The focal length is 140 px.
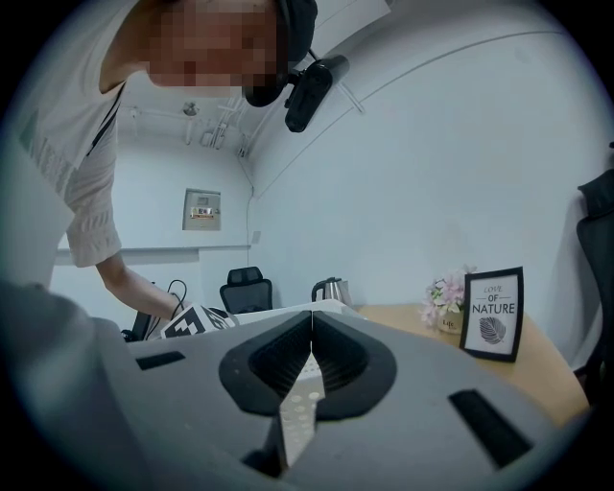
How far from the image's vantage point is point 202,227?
151.5 cm

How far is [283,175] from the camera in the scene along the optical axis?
1460 mm

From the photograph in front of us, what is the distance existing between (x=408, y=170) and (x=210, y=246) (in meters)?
1.994

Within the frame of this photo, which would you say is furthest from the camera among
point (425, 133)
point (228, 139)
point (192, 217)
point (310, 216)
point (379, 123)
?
point (228, 139)

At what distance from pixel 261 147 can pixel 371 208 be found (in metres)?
1.912

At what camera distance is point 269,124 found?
5.308 ft

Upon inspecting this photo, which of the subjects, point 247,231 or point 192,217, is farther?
point 247,231

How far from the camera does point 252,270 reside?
56.14 inches

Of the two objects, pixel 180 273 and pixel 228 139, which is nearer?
pixel 180 273

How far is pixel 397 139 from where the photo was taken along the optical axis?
652 mm

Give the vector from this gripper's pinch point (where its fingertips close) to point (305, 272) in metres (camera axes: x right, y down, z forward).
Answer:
(-0.026, 0.215, 1.146)

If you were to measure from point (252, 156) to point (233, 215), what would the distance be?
103.3 cm

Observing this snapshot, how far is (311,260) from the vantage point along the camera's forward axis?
1.194 meters

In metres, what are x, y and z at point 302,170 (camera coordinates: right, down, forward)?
(-0.061, -0.658, 1.240)

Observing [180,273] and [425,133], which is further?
[180,273]

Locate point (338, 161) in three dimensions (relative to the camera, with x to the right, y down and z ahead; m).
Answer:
(0.209, -0.586, 0.961)

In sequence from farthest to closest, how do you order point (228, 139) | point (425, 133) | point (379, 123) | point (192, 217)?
point (228, 139)
point (192, 217)
point (379, 123)
point (425, 133)

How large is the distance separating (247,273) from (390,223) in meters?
1.349

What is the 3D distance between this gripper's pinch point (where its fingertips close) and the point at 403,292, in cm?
80.6

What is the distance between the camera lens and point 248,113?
1454 millimetres

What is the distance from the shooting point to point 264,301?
4.506 feet

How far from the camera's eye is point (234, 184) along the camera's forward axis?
1882 mm

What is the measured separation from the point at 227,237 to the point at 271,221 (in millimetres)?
633

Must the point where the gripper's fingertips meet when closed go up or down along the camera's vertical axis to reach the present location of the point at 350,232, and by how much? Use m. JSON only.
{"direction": "up", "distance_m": 0.117}

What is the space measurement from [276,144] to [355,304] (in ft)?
6.161

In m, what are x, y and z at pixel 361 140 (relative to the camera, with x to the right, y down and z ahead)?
(0.345, -0.679, 0.819)

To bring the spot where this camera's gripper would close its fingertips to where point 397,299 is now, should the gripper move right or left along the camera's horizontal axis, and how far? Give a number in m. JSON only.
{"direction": "right", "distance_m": 0.497}
